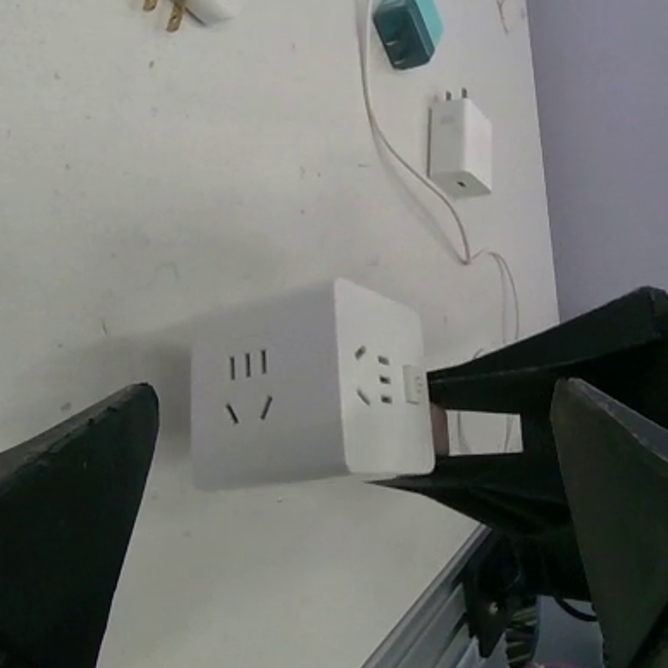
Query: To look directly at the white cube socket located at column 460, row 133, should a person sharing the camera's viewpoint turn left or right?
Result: right
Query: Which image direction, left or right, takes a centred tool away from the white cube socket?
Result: left
